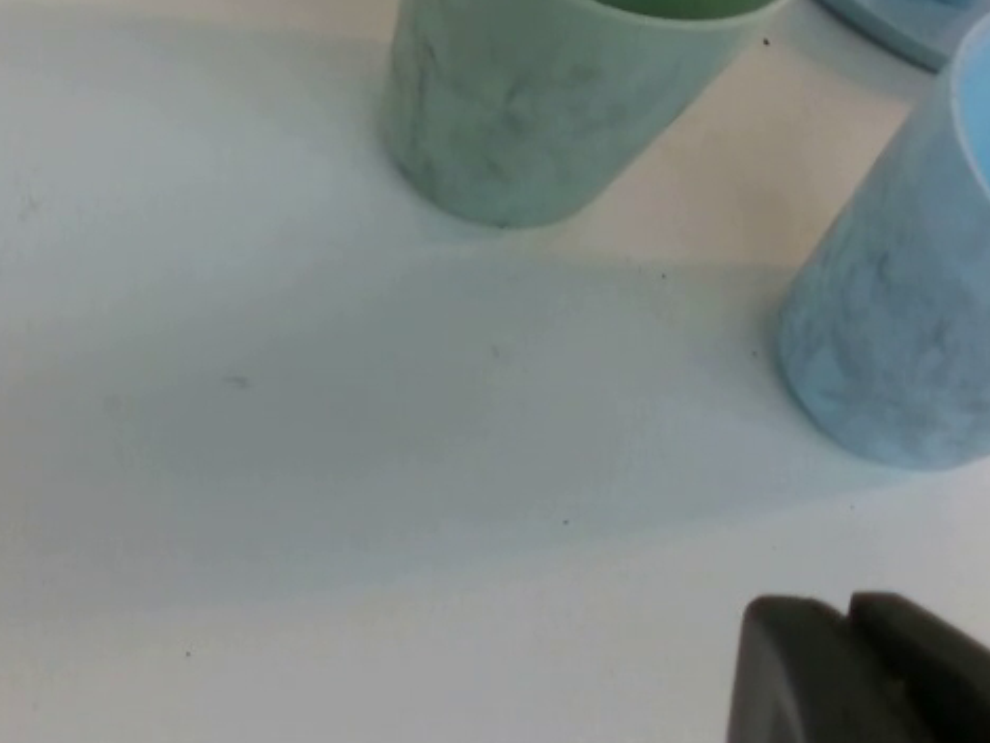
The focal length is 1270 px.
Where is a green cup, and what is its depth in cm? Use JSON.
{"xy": [601, 22], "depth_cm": 23.7}
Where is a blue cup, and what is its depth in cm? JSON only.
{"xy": [929, 297], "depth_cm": 25.3}
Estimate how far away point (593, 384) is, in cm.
30.0
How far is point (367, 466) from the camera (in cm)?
27.9
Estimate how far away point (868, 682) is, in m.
0.09
